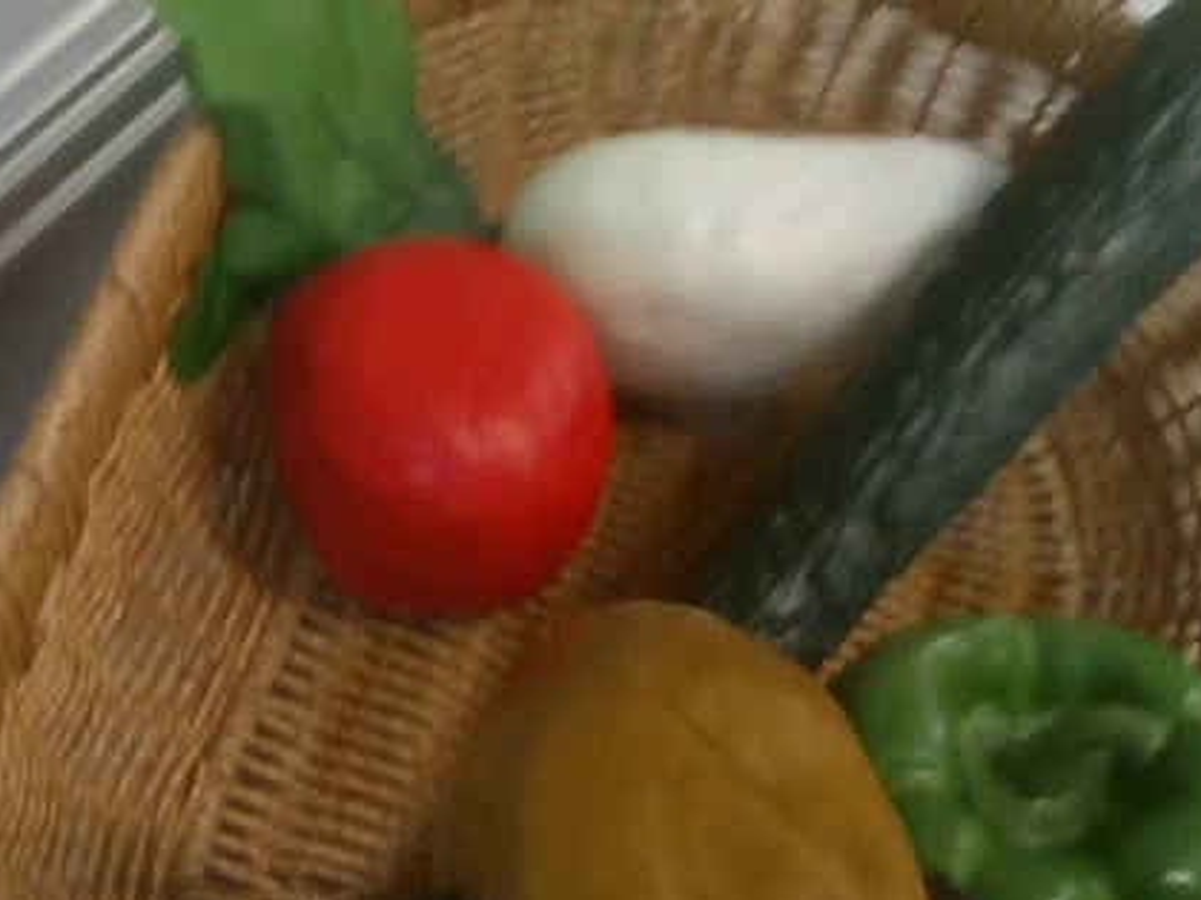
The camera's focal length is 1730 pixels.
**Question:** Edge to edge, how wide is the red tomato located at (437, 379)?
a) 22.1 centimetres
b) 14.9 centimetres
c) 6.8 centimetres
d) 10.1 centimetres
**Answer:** c)

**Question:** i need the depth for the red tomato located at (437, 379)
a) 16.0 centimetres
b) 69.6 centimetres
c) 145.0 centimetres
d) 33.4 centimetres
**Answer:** d)

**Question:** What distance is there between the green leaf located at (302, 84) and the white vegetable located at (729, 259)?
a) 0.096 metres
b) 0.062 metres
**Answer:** a)

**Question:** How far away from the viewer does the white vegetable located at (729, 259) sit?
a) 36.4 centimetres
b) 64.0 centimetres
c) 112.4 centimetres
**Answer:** a)

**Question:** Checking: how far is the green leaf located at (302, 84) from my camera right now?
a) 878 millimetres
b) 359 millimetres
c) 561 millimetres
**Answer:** b)

